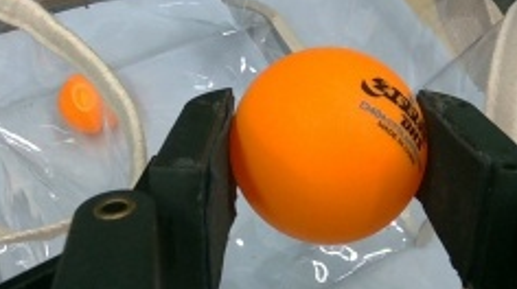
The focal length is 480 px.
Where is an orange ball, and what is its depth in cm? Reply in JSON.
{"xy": [329, 143], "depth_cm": 8.0}
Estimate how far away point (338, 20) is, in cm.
39.7
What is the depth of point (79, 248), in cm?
6.1
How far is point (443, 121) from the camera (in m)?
0.086
